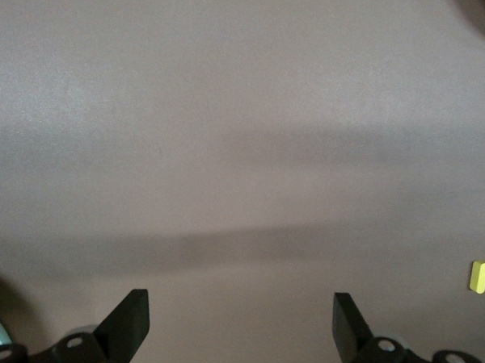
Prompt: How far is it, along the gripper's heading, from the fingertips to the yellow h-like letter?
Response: Approximately 5.1 in.

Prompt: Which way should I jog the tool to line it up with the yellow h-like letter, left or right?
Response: Right.

